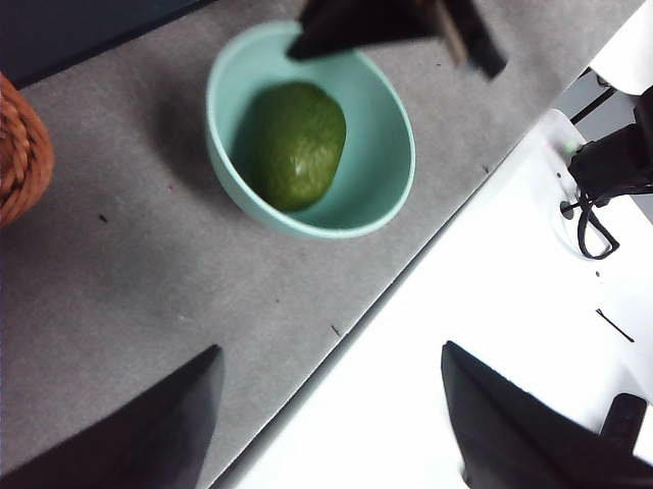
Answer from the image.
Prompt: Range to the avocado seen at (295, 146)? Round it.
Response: ~26 centimetres

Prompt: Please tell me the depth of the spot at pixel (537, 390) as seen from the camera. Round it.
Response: ~39 centimetres

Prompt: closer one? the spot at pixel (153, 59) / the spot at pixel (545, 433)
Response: the spot at pixel (545, 433)

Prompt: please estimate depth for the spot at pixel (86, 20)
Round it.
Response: ~29 centimetres

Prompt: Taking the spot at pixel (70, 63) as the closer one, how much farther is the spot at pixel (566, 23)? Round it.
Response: ~28 centimetres

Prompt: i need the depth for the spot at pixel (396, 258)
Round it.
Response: ~35 centimetres

